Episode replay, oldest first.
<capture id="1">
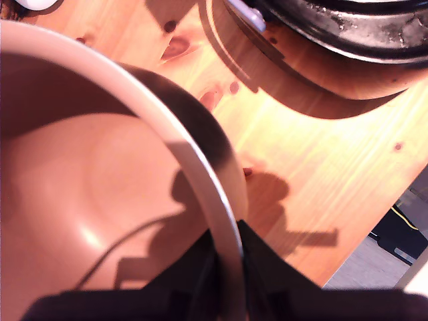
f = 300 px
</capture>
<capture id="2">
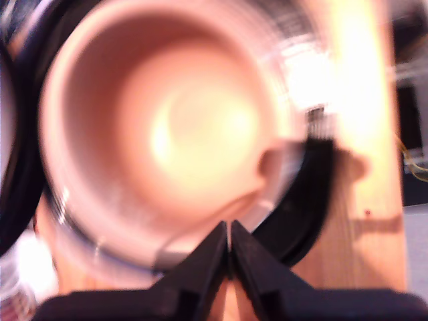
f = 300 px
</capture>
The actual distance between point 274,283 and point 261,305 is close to 0.010 m.
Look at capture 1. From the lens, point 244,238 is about 0.110 m away.
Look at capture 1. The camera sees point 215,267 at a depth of 0.102 m.
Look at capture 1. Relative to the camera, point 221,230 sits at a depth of 0.097 m.
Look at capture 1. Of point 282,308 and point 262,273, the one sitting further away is point 262,273.
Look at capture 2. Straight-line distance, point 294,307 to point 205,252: 0.050 m.
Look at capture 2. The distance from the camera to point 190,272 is 0.088 m.
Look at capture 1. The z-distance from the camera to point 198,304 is 0.080 m.
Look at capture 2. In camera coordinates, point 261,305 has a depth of 0.072 m.
